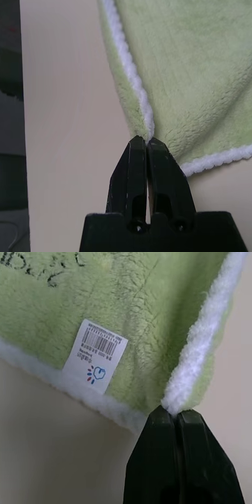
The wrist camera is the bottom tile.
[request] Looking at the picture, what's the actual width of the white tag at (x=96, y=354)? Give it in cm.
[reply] 2.4 cm
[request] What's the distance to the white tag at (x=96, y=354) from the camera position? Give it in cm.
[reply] 15.3 cm
